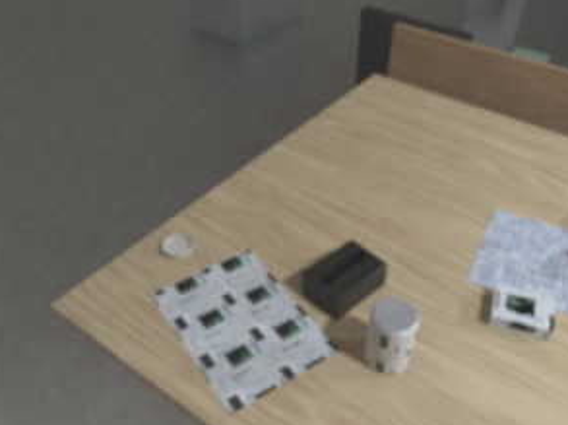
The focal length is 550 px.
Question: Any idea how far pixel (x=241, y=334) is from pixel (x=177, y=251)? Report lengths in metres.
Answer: roughly 0.246 m

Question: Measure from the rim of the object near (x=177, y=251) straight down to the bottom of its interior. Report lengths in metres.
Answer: roughly 0.012 m

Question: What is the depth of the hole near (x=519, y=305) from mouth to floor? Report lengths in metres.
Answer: roughly 0.012 m

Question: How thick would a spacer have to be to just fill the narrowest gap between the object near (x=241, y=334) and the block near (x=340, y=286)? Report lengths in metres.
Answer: roughly 0.019 m

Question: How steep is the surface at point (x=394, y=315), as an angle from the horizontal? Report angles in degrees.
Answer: roughly 0°

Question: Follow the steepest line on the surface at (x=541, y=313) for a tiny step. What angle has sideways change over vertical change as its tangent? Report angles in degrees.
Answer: roughly 89°

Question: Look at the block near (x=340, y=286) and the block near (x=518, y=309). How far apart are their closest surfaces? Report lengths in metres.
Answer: roughly 0.190 m

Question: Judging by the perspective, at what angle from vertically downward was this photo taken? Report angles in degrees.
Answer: roughly 50°

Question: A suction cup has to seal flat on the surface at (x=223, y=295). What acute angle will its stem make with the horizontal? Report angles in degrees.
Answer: roughly 90°

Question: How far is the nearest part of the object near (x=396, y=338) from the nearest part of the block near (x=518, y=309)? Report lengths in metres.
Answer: roughly 0.155 m

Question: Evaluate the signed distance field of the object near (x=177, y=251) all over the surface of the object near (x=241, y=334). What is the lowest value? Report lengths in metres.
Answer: roughly 0.048 m

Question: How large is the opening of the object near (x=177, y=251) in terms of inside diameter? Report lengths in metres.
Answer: roughly 0.057 m

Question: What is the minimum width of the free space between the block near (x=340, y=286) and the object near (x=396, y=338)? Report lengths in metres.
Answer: roughly 0.073 m

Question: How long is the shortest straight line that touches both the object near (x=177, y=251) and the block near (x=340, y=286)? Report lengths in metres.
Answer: roughly 0.238 m

